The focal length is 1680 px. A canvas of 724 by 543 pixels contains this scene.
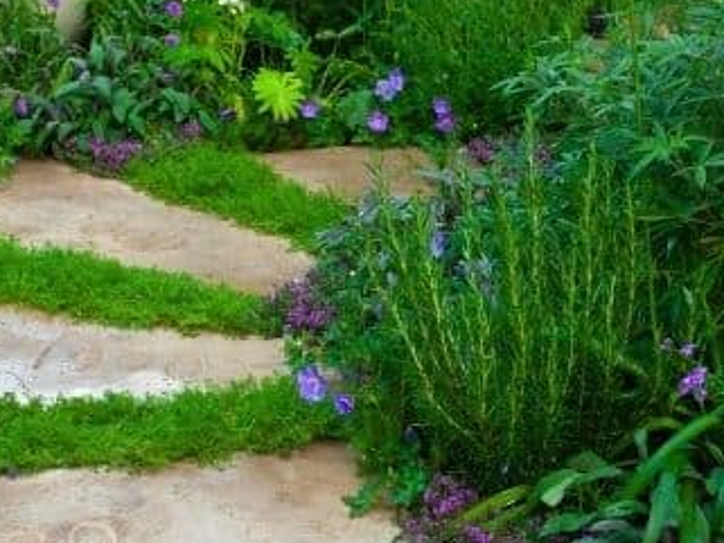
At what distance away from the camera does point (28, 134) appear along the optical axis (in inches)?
185

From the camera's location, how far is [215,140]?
4872 millimetres

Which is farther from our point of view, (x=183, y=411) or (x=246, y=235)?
(x=246, y=235)

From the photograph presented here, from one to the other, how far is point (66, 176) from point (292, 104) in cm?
68

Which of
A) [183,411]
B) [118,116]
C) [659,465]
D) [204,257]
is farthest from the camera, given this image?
[118,116]

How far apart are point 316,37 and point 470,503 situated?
8.53ft

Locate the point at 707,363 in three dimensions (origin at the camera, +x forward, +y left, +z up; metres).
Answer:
(2.96, -0.62, -0.17)

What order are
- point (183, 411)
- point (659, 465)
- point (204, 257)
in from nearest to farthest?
point (659, 465), point (183, 411), point (204, 257)

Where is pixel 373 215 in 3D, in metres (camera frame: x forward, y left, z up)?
(3.59, -0.03, 0.12)

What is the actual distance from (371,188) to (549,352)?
5.54 ft

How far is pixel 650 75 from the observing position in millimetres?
3261

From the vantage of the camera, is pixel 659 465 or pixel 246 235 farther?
pixel 246 235

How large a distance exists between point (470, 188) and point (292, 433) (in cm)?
62

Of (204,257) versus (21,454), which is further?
(204,257)

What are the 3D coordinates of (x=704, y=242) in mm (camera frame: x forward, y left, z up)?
(3046, -630, 54)

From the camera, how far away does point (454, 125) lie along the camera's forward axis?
4.60 m

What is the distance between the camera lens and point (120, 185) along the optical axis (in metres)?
4.60

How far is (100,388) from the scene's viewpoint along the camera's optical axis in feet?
11.1

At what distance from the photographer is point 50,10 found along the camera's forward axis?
5.03 m

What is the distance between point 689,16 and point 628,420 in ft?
3.30

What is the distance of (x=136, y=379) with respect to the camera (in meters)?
3.43

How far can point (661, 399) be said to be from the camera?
288cm

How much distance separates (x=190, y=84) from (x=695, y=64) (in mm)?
2162
